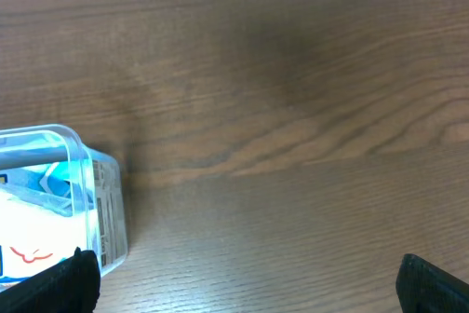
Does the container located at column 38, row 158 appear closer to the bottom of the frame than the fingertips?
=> no
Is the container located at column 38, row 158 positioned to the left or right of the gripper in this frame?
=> left
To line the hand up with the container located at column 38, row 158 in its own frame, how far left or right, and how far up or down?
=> 19.2 centimeters left / 3.6 centimeters down
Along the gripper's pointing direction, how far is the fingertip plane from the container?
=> 17.8 centimeters
